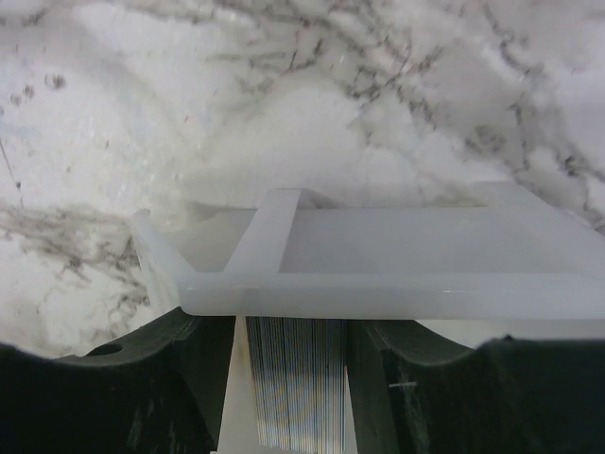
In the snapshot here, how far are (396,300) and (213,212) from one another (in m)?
0.10

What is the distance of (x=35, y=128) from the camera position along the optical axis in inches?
6.24

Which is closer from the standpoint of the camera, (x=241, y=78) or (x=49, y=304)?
(x=241, y=78)

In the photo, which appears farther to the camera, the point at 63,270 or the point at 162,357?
the point at 63,270

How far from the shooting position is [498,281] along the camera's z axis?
0.304ft

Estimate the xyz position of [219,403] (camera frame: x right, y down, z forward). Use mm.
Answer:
(-24, 49, 103)

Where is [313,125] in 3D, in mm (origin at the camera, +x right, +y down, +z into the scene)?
(3, -42, 151)

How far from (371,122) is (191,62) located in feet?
0.25

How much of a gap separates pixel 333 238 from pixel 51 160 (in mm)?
133

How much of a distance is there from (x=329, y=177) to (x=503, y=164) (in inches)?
2.86

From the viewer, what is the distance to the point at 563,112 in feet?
0.47

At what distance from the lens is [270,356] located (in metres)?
0.13

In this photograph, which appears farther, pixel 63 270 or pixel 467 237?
pixel 63 270

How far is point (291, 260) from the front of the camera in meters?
0.12

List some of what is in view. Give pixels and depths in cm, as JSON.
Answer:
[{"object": "credit cards", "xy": [298, 397], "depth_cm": 13.0}, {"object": "white divided tray", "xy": [378, 284], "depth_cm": 9.2}]

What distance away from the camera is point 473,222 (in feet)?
0.46

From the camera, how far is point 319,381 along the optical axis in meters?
0.13

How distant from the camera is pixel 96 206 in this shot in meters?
0.17
